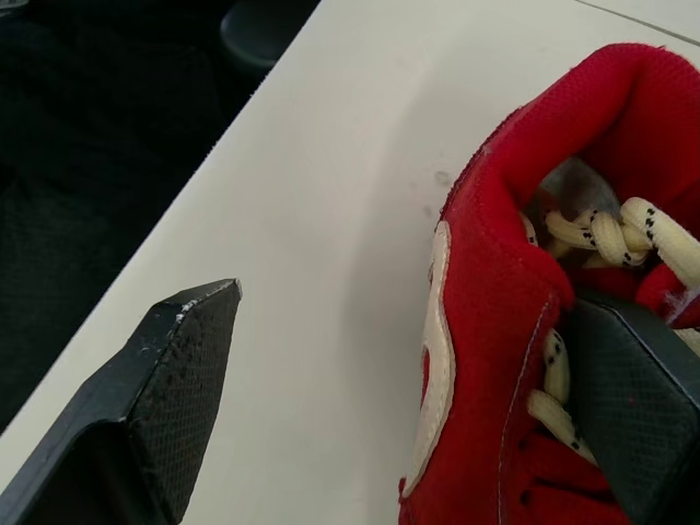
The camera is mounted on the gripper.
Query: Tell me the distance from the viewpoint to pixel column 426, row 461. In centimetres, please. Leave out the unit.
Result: 9.6
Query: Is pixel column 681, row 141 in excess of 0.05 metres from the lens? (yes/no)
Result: Yes.
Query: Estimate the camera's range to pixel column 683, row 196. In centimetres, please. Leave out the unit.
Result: 8.8
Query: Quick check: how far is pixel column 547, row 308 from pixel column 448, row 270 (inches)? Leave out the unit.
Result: 0.9
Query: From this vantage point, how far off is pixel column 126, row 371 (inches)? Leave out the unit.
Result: 2.4
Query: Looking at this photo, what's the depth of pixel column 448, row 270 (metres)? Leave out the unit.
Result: 0.094
